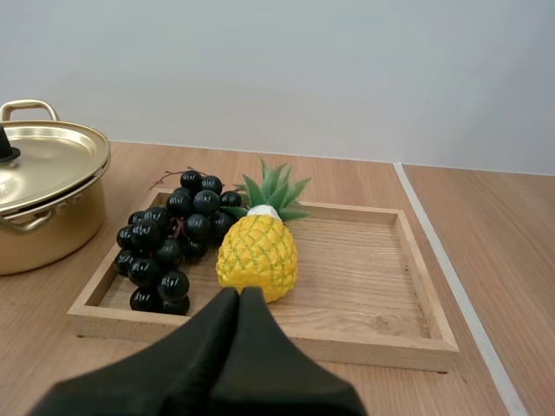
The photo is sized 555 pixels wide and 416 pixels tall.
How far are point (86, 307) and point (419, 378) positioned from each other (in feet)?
0.760

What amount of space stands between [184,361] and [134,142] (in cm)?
48.2

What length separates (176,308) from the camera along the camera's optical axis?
0.751 feet

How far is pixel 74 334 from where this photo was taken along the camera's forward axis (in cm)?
23.7

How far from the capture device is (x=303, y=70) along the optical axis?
0.415m

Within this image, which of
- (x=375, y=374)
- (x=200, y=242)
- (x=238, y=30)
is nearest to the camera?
(x=375, y=374)

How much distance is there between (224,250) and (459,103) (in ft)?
1.212

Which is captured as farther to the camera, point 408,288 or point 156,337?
point 408,288

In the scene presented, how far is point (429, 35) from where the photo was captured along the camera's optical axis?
1.263 ft

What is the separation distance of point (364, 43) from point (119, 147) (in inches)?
13.86

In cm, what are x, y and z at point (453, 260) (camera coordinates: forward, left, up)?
(32.3, -16.7, -4.8)

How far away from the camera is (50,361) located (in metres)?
0.220

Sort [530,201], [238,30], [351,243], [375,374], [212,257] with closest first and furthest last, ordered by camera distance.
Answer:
[375,374]
[212,257]
[351,243]
[238,30]
[530,201]

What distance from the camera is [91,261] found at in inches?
11.57

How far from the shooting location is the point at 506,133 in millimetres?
447

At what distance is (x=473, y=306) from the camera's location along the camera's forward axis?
0.914 ft

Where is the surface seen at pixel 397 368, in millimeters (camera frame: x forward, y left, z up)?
(230, -81, -109)

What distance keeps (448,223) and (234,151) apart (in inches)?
11.54

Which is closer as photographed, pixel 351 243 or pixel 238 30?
pixel 351 243

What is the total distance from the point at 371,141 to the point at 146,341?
1.216ft

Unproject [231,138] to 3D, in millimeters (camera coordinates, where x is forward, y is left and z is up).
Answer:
(474, 67, 103)

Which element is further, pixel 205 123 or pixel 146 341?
pixel 205 123

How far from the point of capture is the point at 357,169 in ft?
1.508
